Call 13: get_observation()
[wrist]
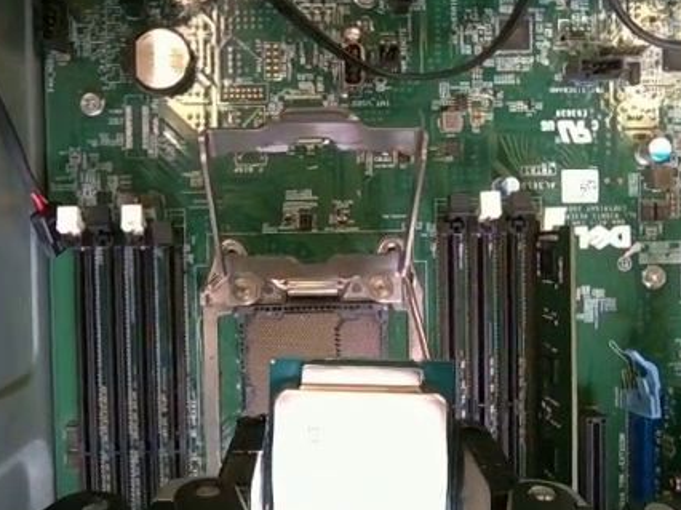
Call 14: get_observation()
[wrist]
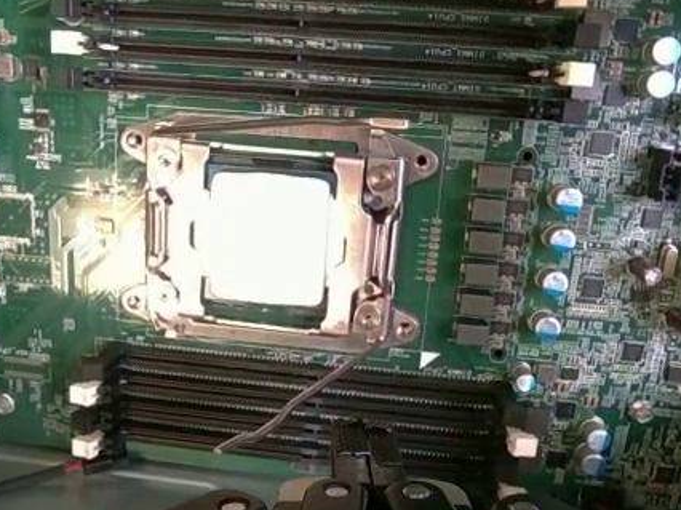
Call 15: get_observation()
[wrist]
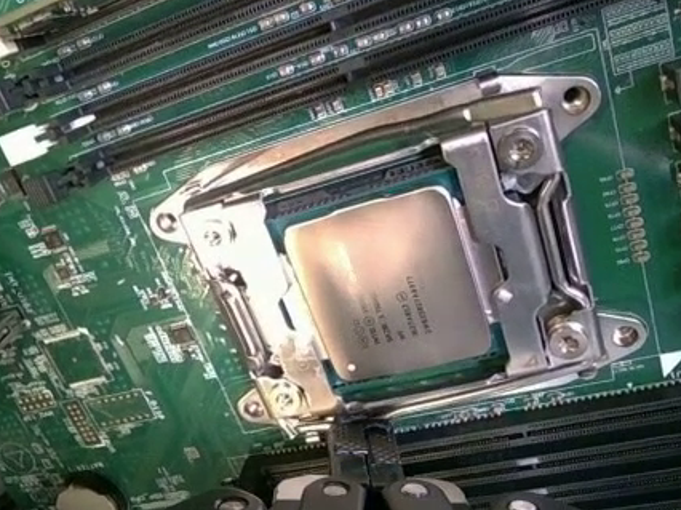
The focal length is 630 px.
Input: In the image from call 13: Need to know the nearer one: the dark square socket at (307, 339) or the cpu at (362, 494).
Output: the cpu
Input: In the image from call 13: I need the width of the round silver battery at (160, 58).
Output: roughly 2.1cm
